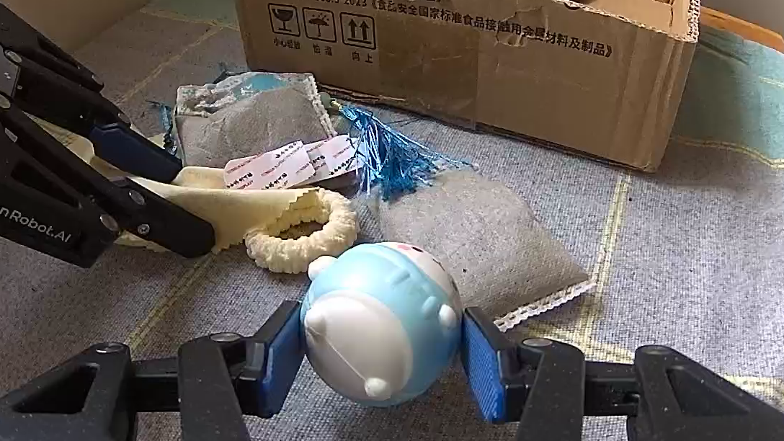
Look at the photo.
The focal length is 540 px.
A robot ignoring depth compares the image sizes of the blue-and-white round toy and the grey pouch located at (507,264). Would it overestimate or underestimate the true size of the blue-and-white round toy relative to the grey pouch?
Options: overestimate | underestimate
overestimate
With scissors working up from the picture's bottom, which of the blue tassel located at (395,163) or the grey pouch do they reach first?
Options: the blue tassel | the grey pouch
the grey pouch
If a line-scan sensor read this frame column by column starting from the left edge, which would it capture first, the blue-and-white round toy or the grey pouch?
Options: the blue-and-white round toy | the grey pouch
the blue-and-white round toy
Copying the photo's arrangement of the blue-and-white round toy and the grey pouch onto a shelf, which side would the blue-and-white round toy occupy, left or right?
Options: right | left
left
